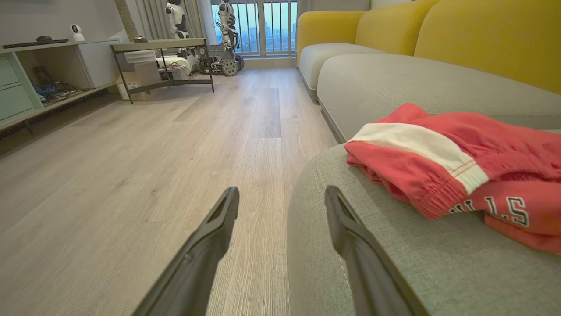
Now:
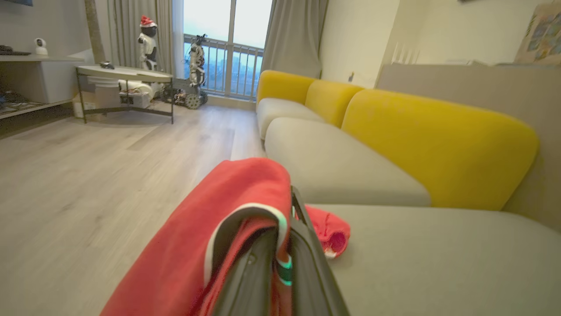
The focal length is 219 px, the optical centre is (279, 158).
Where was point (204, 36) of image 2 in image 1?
out of view
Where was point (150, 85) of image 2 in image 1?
[186, 58]
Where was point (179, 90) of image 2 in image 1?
[214, 58]
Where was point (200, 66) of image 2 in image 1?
[232, 26]
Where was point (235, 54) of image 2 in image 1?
[266, 6]
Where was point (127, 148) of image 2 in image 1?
[174, 120]
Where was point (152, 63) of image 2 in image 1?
[184, 33]
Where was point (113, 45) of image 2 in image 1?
[143, 22]
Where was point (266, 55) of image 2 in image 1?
[301, 0]
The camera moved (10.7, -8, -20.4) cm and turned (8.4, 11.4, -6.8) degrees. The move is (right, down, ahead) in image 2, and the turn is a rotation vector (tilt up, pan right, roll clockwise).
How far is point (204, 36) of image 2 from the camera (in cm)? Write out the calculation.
In image 1: out of view, so can't triangulate
Depth ≈ 297.5 cm
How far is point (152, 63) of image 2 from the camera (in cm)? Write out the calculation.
In image 1: (184, 33)
Lens distortion: small
Without the rotation = (184, 33) rotated by (-8.4, -11.4, 6.8) degrees = (152, 49)
Disparity in y = 49 - 63 = -14 px
Pixels from centre = 49 - 158 = -109 px
Depth = (focal length * move down - pixels from centre * move ahead) / disparity = (219 * (-8) - (-109) * (-20.4)) / (-14) = (-1752 - 2223.6) / (-14) = -3975.6 / (-14) = 284.0 cm
